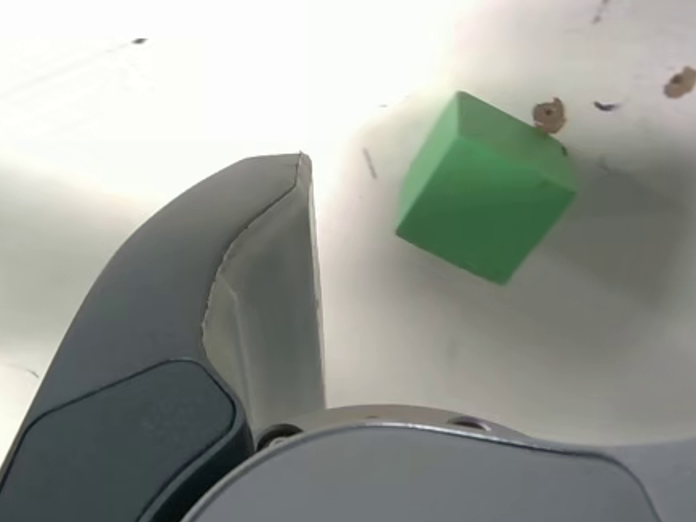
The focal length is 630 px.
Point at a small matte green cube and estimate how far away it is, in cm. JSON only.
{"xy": [490, 181], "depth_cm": 18.4}
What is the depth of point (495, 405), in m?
0.280
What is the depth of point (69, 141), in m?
0.256
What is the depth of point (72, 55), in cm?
23.6
